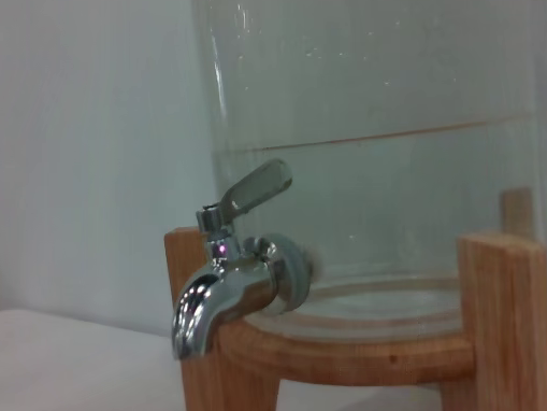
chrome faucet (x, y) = (227,293)
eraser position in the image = Not in this picture
